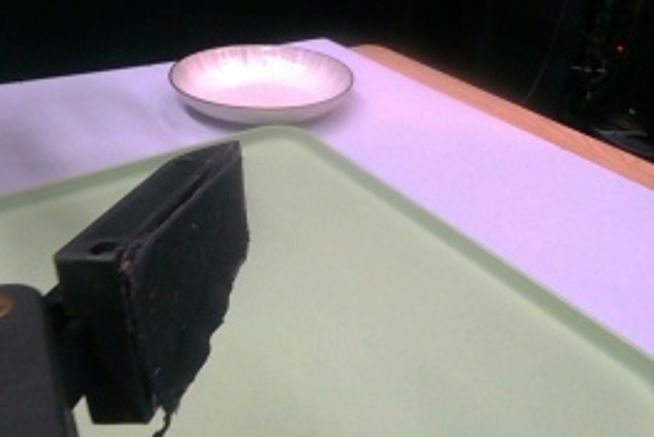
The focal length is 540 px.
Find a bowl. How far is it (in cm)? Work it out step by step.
Position in the image: (240, 82)
Endpoints: (173, 83), (351, 83)
Span in pixels = 351 − 173 = 178 px
True span ≈ 17.7 cm
Distance from the camera = focal length × true span / span in pixels = 540 × 17.7 / 178 = 53.7 cm
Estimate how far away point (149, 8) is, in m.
0.789
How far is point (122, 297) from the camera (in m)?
0.066
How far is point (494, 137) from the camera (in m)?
0.545
